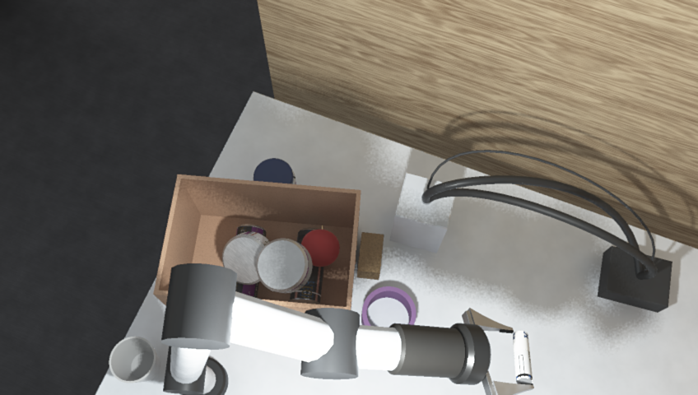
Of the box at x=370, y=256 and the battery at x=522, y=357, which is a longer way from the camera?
box
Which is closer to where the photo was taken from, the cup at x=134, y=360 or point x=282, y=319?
point x=282, y=319
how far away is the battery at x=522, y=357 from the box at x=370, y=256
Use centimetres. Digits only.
43.4
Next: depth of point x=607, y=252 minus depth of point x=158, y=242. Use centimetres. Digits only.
-67.5
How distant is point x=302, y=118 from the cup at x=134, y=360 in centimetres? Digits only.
54.6
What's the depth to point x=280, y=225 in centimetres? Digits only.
122.3
